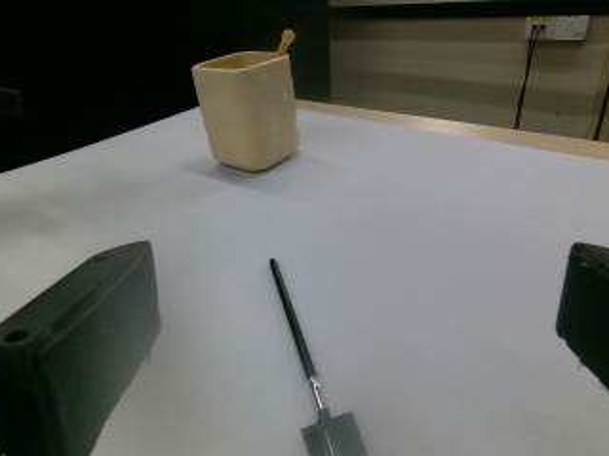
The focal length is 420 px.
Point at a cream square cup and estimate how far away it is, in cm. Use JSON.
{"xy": [242, 80], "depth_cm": 39.2}
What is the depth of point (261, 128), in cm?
42.3
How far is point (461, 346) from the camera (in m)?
0.23
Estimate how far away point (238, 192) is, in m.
0.41
